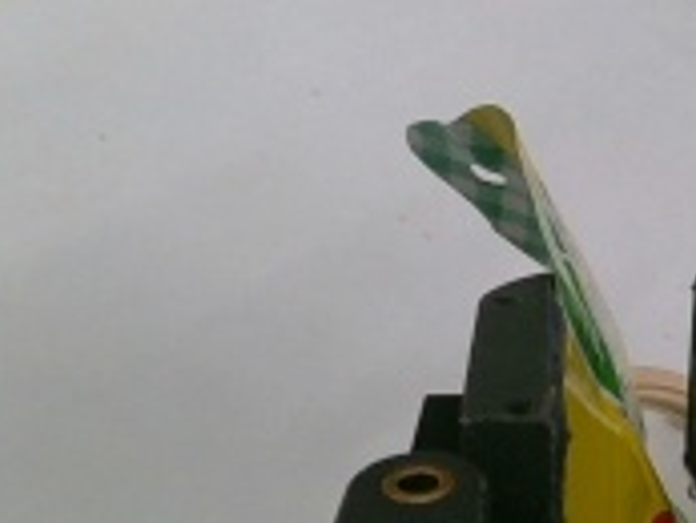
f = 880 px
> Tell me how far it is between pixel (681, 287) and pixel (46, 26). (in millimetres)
274 millimetres
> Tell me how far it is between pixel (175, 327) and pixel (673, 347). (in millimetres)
192 millimetres
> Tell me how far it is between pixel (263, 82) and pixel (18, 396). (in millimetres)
156 millimetres
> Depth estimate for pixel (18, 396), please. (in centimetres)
30.0 centimetres
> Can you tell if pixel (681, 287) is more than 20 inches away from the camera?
no
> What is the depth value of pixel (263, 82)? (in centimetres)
37.8 centimetres
